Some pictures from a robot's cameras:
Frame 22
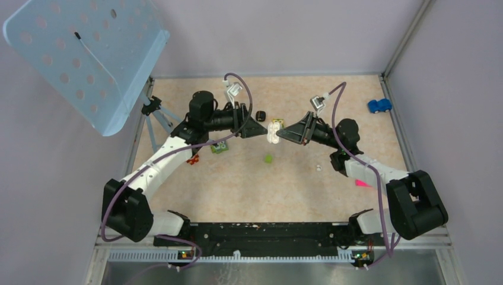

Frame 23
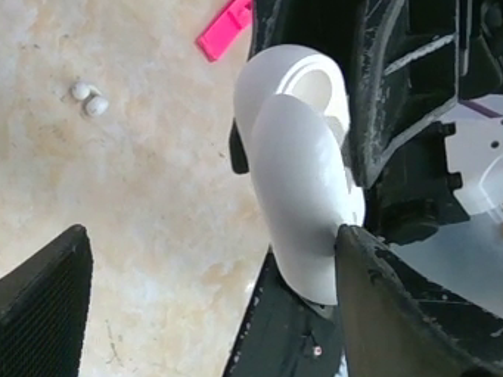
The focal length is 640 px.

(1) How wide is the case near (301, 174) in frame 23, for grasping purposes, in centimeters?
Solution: That'd be about 2.2 centimeters.
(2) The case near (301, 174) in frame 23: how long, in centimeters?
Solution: I make the case near (301, 174) in frame 23 about 6.6 centimeters.
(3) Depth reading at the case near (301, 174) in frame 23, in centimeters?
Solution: The case near (301, 174) in frame 23 sits about 13.9 centimeters away.
